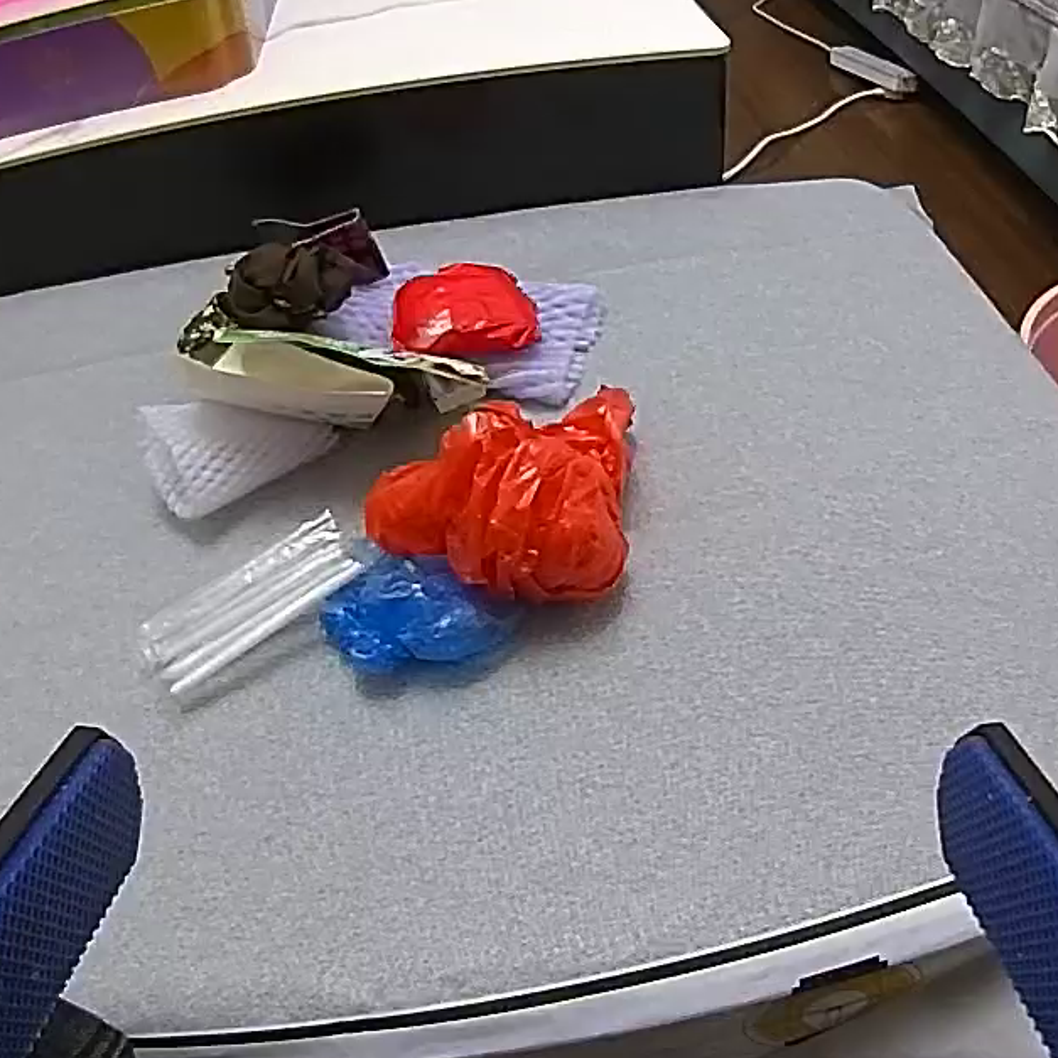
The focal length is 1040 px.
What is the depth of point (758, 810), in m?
0.341
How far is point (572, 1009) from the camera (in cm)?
29.4
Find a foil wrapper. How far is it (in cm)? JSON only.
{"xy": [299, 377], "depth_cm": 42.8}
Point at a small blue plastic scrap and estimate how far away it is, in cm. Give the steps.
Position in the image: (417, 625)
Opposite edges: (321, 626), (496, 599)
Span in the image = sqrt((496 - 321)^2 + (626 - 599)^2) = 177 px
Physical span: about 6.9 cm
Distance from the camera = focal length * physical span / span in the image = 1040 * 6.9 / 177 = 40.5 cm
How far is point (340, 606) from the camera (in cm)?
39.4
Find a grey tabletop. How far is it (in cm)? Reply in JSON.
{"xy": [712, 697], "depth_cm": 37.5}
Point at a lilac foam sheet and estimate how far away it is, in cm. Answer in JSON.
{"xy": [561, 343], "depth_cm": 52.7}
